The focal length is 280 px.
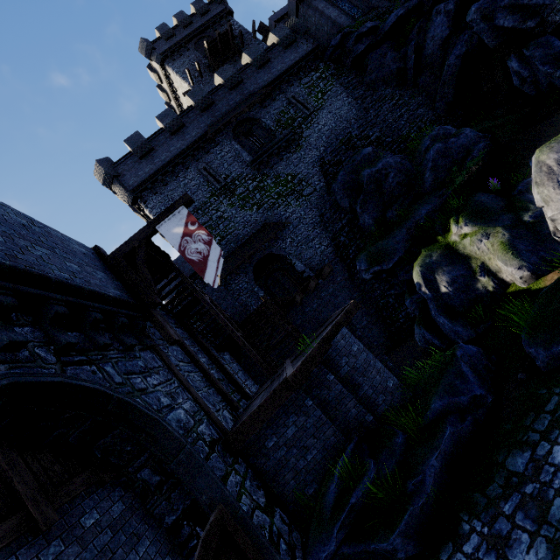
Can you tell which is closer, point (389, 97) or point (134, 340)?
point (134, 340)

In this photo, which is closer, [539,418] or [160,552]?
[160,552]

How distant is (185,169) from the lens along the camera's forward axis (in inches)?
830

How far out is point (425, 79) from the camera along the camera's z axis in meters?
21.2

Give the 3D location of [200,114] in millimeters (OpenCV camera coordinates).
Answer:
(-6187, -12954, 21875)

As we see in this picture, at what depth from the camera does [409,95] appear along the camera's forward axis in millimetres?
21578

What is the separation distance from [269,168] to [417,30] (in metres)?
15.0

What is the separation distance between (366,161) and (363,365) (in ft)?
46.9

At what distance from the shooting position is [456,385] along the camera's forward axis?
6.79m

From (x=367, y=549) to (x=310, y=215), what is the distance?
17650mm

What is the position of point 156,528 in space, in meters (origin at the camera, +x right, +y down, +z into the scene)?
(-2.15, 4.32, 4.86)

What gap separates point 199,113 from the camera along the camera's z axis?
21.9 metres

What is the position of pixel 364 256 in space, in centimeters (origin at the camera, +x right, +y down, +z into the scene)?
(465, -128, 1541)

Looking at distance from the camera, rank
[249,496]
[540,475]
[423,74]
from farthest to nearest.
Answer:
[423,74], [249,496], [540,475]

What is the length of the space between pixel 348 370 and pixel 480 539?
14.5 ft

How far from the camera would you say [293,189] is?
20641 mm

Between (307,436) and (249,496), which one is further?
(307,436)

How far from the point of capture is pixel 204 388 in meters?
8.91

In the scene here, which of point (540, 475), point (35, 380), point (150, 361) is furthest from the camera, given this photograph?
point (150, 361)

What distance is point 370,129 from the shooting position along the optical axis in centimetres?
2119

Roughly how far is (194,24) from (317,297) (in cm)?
3453

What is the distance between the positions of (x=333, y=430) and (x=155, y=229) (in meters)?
7.94

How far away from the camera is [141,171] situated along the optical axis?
2075 cm
